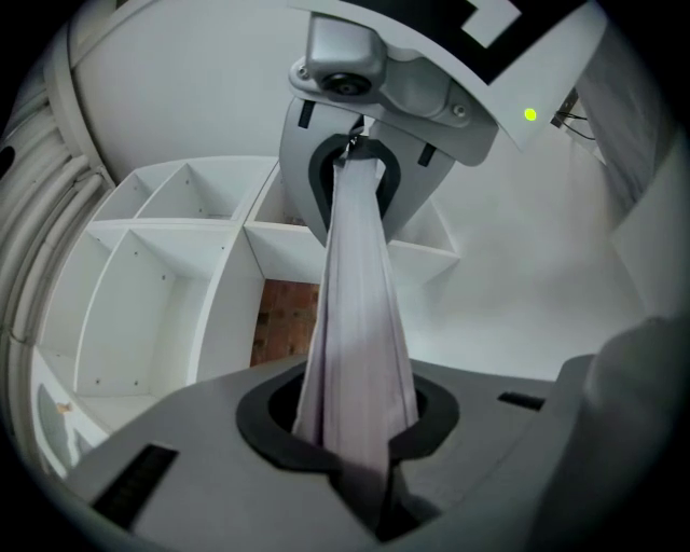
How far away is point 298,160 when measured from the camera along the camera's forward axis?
84 millimetres

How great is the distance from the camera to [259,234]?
294mm

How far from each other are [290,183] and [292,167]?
1.2 centimetres

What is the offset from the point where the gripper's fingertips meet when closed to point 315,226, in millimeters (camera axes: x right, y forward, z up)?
(-30, 9, 90)

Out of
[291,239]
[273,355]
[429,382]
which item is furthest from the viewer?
[273,355]

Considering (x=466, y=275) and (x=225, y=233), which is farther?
(x=466, y=275)

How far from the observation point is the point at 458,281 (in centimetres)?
36.9

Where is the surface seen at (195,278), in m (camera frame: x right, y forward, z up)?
(-0.474, 0.412, -0.011)

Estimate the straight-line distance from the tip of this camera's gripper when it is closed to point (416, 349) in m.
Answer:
0.468

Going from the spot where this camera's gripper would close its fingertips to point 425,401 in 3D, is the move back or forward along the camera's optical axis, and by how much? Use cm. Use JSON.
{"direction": "back", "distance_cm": 5.5}

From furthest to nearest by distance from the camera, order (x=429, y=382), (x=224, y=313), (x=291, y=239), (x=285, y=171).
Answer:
(x=291, y=239)
(x=224, y=313)
(x=285, y=171)
(x=429, y=382)

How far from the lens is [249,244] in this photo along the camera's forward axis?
12.55 inches

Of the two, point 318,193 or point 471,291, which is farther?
point 471,291

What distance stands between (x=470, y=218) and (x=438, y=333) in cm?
32.2

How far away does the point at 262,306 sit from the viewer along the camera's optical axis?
0.519m

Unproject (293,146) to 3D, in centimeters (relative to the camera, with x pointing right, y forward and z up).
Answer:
(-2.9, 7.7, 7.4)

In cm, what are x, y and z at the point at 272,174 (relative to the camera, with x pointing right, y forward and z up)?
(-17.3, 33.4, 24.3)

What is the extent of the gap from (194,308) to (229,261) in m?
0.318

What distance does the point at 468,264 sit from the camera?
1.125 ft

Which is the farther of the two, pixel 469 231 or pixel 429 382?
pixel 469 231

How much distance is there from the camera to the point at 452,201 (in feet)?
1.284

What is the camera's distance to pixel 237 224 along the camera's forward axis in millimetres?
255

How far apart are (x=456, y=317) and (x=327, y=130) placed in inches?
17.98

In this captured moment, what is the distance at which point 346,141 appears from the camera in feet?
0.240

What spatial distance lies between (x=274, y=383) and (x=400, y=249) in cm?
34.5

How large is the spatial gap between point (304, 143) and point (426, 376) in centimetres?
14.0

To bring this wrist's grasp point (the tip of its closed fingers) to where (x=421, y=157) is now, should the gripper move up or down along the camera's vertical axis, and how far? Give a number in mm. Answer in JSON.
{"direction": "up", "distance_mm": 116}
